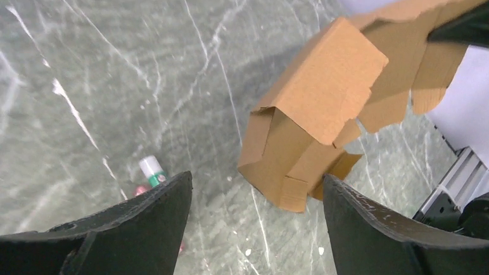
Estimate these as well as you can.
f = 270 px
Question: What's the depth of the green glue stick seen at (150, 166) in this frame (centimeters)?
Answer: about 30.9cm

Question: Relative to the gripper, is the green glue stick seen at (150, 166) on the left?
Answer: yep

